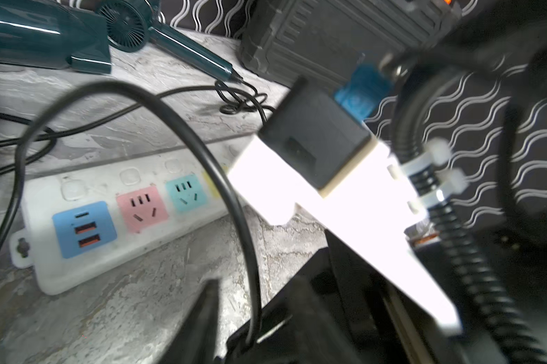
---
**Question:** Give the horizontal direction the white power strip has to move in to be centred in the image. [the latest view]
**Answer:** right

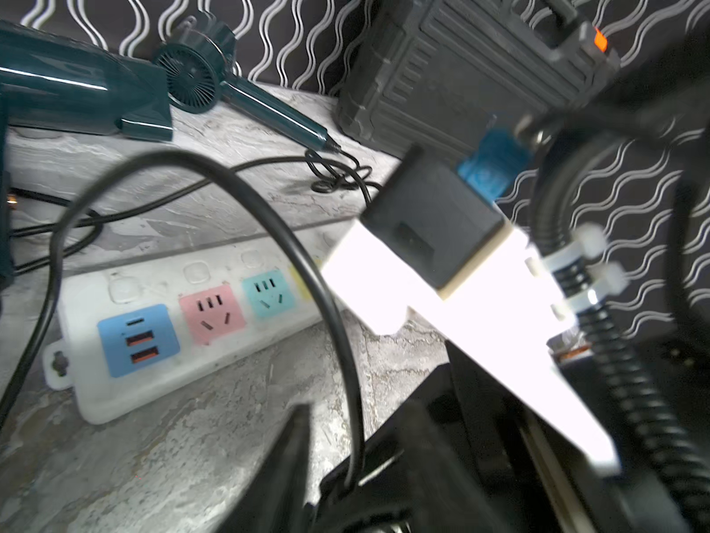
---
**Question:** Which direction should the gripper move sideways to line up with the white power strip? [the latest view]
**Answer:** left

